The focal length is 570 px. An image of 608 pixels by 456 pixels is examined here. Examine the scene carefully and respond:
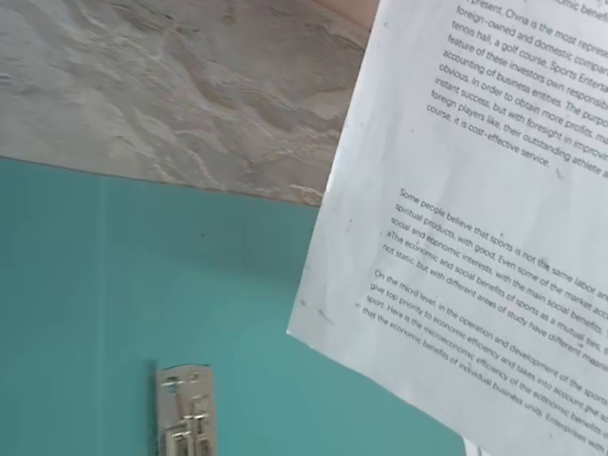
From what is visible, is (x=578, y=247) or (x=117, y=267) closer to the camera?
(x=578, y=247)

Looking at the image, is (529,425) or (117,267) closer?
(529,425)

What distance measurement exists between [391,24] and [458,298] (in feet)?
0.333

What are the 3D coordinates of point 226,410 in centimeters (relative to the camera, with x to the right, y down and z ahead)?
(-3.7, 9.5, 36.0)

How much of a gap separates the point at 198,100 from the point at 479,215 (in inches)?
11.03

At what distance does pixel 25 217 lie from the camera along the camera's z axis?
34.4 centimetres

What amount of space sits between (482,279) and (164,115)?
275 millimetres

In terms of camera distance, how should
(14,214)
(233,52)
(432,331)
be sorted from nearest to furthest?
(432,331), (14,214), (233,52)

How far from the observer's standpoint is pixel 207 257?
0.390m

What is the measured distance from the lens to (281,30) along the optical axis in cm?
51.4

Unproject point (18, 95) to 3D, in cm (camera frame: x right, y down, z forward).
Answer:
(-14.9, -7.1, 36.8)

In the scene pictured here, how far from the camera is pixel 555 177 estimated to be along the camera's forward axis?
0.627 feet

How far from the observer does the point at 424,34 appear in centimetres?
21.1

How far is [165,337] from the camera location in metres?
0.358

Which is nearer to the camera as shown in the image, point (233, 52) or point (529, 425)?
point (529, 425)

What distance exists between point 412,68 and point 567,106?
0.201 feet

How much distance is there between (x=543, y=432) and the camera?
0.640 ft

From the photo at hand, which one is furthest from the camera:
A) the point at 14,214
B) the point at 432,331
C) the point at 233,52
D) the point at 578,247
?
the point at 233,52

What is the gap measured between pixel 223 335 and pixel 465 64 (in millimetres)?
231

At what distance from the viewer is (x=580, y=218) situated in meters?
0.187

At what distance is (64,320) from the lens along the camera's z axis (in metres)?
0.335

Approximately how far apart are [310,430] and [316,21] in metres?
0.342

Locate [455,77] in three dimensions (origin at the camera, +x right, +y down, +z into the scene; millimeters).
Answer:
(57, -53, 207)
